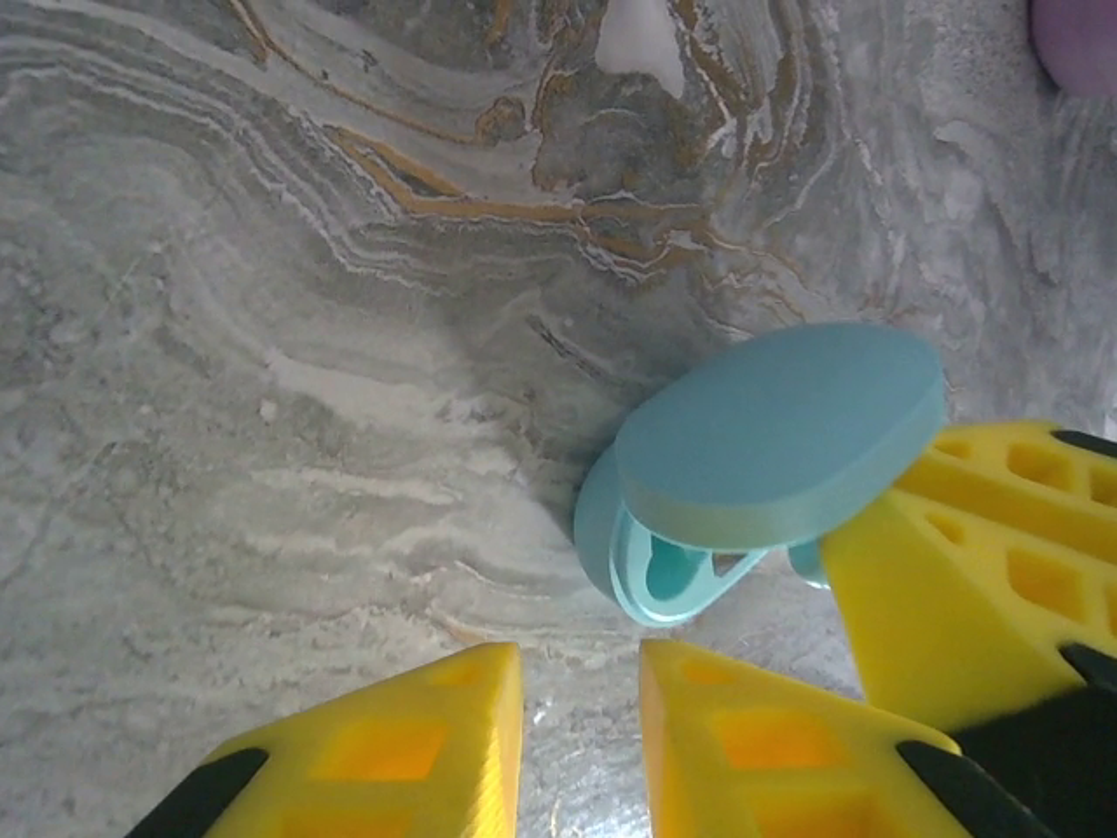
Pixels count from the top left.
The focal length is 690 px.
toward the light blue charging case @ <751, 458>, the camera-relative depth direction for the pink pod @ <1072, 30>: closer
Since the pink pod @ <1072, 30> won't move, the light blue charging case @ <751, 458> must go to the right in the image to meet it.
The answer for where the pink pod @ <1072, 30> is vertically in the image relative to the light blue charging case @ <751, 458> is up.
